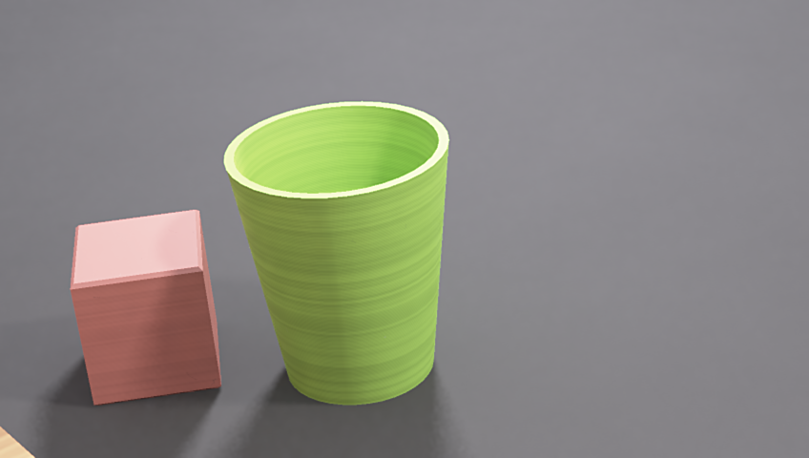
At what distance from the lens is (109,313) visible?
520 millimetres

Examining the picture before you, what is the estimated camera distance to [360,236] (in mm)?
486

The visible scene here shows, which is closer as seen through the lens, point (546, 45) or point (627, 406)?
point (627, 406)

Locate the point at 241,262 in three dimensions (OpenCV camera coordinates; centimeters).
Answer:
(-6.3, 1.3, 61.7)

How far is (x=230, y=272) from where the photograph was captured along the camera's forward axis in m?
0.611

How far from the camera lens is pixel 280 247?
0.494m

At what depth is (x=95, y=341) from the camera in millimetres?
524

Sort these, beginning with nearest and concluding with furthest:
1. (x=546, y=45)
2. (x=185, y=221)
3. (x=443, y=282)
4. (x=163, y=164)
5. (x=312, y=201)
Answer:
1. (x=312, y=201)
2. (x=185, y=221)
3. (x=443, y=282)
4. (x=163, y=164)
5. (x=546, y=45)

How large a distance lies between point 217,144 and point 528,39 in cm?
17.8

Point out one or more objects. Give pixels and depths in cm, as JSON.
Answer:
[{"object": "cup", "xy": [346, 245], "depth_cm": 48.7}]

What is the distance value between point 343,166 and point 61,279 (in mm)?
140

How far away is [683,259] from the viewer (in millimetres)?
592

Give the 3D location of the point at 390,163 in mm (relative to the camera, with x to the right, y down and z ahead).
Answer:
(-5, -22, 540)

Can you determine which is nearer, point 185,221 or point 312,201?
point 312,201

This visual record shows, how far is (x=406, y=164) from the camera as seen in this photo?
535 mm

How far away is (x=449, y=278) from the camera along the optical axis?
593 mm

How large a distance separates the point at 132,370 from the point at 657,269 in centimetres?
19.5

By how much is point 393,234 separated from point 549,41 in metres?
0.330
